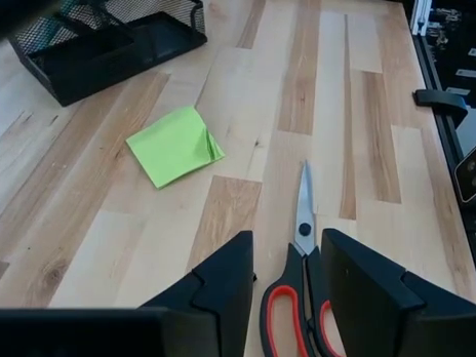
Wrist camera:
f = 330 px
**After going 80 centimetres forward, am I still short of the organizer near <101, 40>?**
no

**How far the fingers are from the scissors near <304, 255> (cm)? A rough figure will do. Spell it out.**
seventeen centimetres

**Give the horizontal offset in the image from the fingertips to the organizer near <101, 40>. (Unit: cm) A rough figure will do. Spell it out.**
left by twenty-one centimetres

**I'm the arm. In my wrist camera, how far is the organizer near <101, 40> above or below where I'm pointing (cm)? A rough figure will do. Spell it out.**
up by nine centimetres

